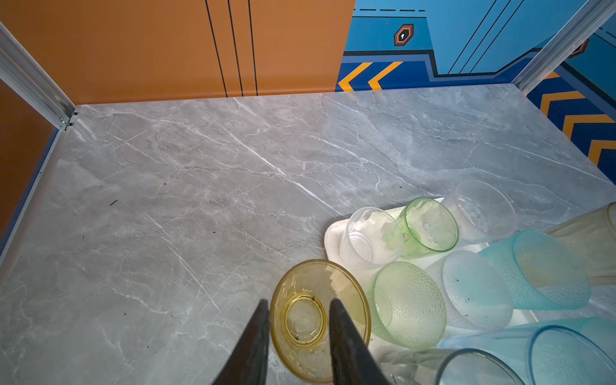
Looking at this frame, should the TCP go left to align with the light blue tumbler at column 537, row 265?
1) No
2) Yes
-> 1)
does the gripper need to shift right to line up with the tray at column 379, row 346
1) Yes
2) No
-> 1)
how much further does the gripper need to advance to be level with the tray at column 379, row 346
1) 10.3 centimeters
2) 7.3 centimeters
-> 1)
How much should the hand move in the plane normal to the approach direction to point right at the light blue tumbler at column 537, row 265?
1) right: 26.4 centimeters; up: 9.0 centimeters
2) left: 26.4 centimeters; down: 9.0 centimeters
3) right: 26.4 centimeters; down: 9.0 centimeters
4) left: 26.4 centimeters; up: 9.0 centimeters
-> 3)
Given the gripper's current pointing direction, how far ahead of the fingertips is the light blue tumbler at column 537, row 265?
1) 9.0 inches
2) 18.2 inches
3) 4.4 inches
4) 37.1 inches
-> 3)
